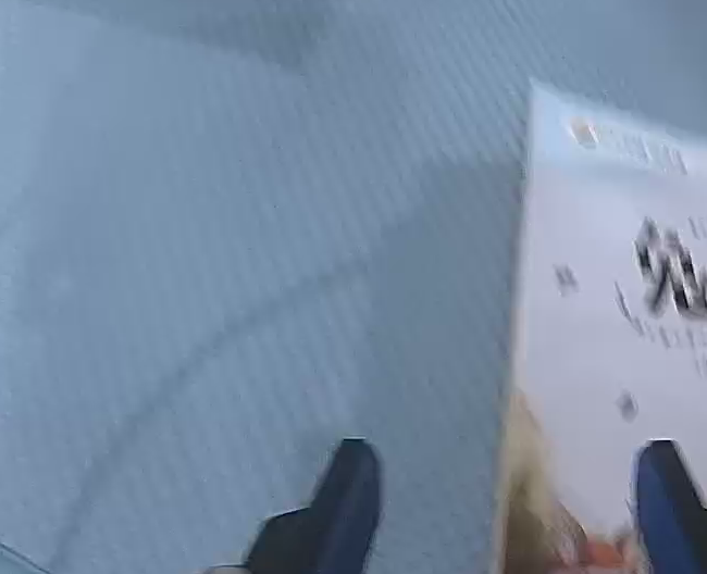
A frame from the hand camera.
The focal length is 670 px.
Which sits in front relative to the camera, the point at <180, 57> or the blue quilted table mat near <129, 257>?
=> The blue quilted table mat near <129, 257>
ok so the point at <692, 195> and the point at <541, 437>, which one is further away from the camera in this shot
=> The point at <692, 195>
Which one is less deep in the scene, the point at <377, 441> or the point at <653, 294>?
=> The point at <377, 441>
